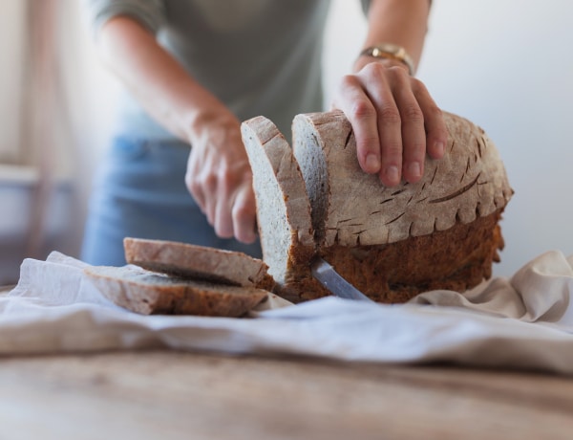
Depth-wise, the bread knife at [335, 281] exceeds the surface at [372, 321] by 16 cm.
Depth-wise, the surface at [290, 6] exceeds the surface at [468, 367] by 66 cm.
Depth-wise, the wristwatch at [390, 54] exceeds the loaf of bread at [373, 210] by 21 cm.
